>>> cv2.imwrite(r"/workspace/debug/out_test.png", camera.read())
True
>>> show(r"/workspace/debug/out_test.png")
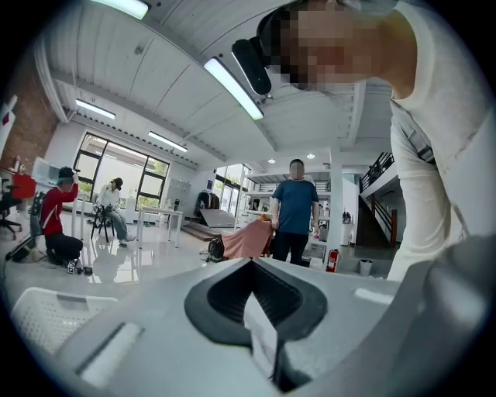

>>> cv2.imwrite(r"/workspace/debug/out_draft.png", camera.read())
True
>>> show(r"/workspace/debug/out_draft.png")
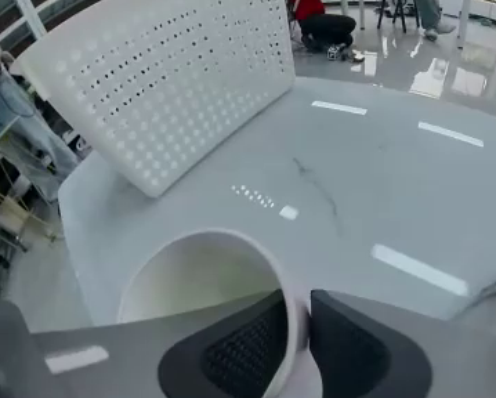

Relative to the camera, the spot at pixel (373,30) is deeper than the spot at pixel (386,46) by 1.0 feet.
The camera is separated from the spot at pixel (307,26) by 4.5 feet.
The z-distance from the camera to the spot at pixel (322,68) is 4.4 feet.
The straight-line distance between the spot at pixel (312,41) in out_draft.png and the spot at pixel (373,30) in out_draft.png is 3.3 feet.
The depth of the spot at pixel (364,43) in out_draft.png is 4.8 feet.
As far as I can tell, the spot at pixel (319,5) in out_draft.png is 4.3 feet from the camera.
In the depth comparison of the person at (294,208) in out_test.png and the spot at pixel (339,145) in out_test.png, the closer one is the person at (294,208) in out_test.png.
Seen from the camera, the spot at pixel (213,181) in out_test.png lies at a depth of 20.2 feet.
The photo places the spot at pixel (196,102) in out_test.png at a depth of 5.9 feet.
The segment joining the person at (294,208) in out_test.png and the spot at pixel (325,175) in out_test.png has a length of 4.2 feet.
